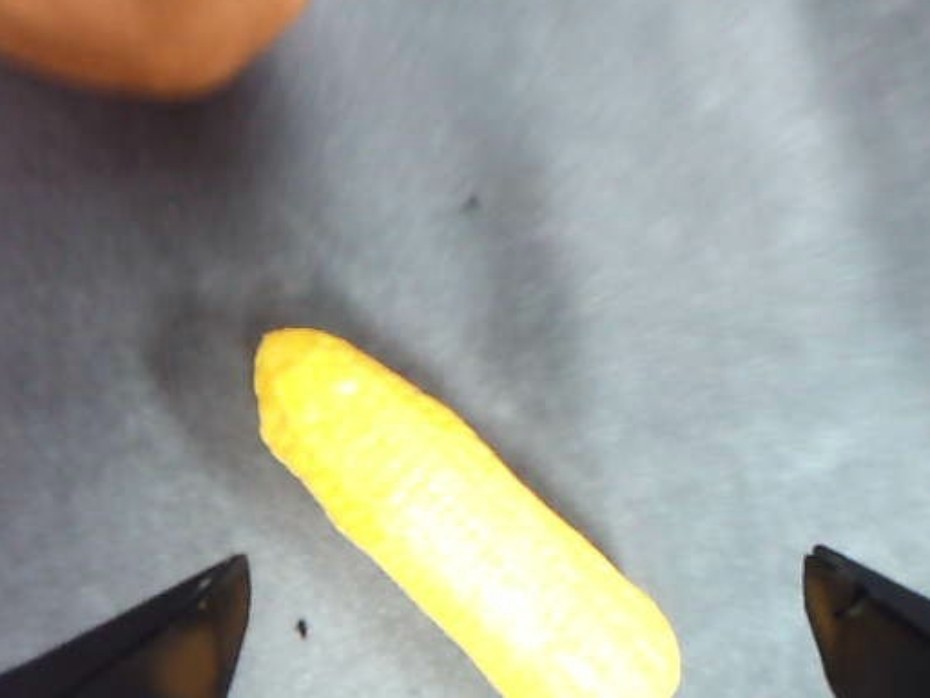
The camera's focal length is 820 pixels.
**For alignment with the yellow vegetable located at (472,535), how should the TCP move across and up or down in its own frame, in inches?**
Left 0.6 inches and down 0.8 inches.

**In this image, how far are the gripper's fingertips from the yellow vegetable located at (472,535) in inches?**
Roughly 2.5 inches.

